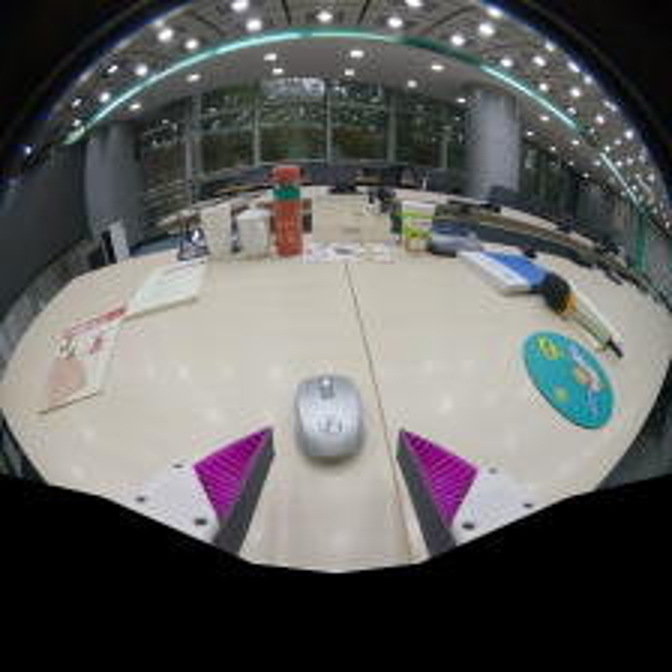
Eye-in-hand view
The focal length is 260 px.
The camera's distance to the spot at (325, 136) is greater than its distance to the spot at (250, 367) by 370.2 cm.
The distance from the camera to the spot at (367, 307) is 42.0 cm.
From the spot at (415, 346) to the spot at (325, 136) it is 534.7 cm.
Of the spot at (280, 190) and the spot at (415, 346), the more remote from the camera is the spot at (280, 190).
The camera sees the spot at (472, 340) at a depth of 35.2 cm.
